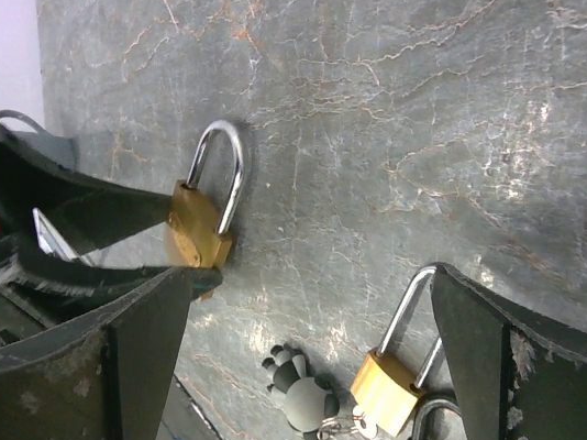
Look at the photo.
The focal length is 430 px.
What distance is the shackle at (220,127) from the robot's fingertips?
15.7cm
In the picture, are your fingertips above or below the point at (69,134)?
Below
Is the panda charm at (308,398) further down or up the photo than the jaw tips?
Down
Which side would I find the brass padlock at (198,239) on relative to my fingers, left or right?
Left
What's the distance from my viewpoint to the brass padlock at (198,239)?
27.2cm
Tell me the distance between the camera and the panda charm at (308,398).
22.2cm
